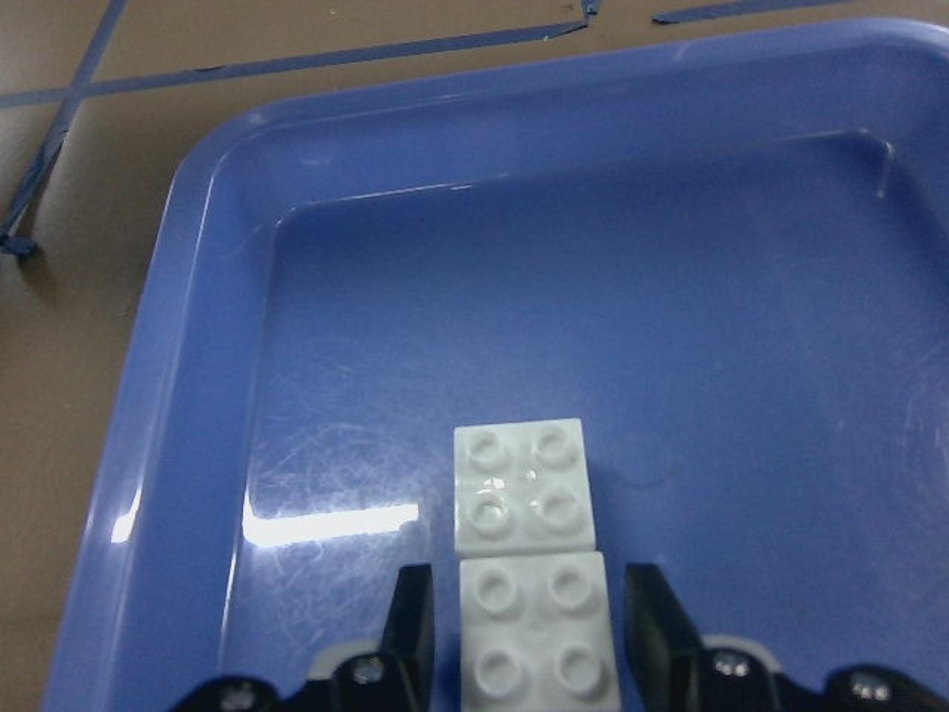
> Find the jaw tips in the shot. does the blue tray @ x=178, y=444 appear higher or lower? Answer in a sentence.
The blue tray @ x=178, y=444 is higher in the shot.
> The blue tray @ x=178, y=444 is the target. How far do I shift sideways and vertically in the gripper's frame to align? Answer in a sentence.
The sideways and vertical offset from the gripper's axis to the blue tray @ x=178, y=444 is 9 centimeters left and 3 centimeters up.
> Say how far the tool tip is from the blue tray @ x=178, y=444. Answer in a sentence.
The gap from the gripper tips to the blue tray @ x=178, y=444 is around 10 centimeters.
